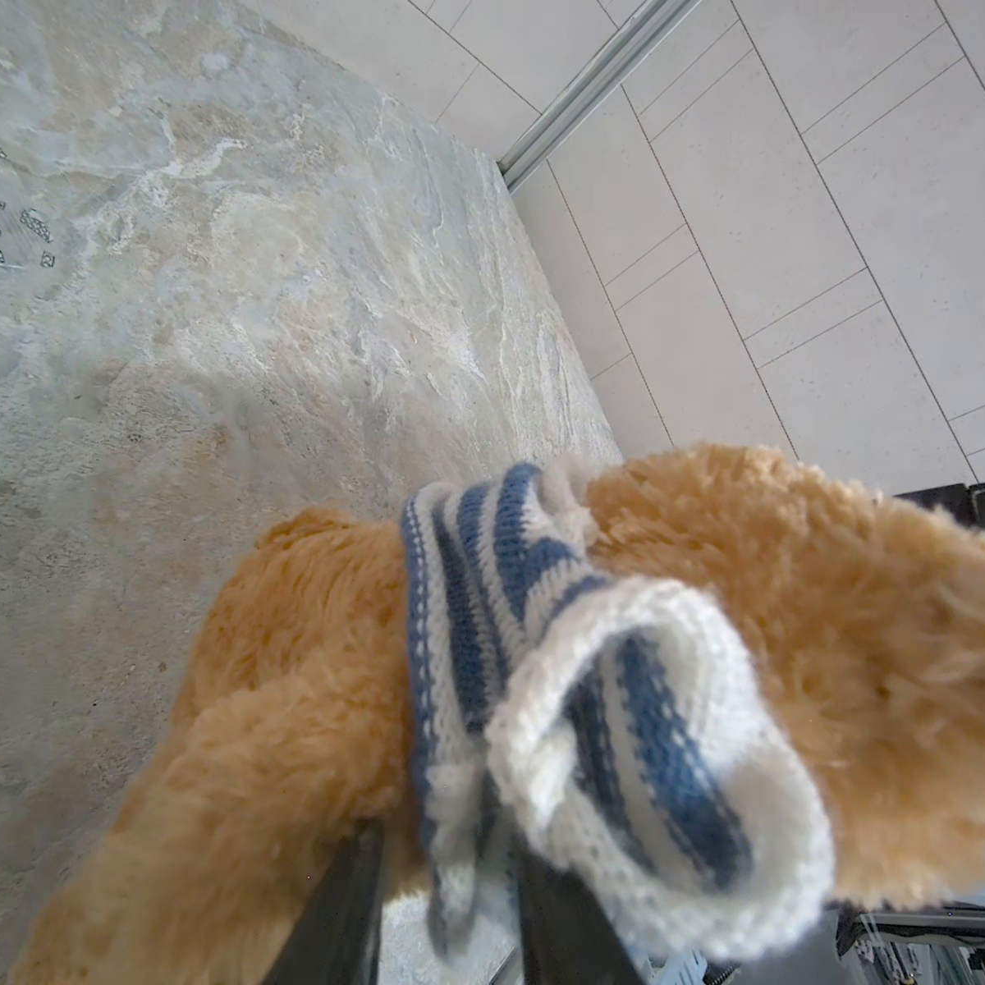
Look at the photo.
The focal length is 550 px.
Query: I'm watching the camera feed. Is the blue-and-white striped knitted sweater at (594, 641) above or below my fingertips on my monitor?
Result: Above.
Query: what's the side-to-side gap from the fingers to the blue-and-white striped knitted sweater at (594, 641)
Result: Right: 1.9 centimetres.
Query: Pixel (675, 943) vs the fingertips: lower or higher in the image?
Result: Lower.
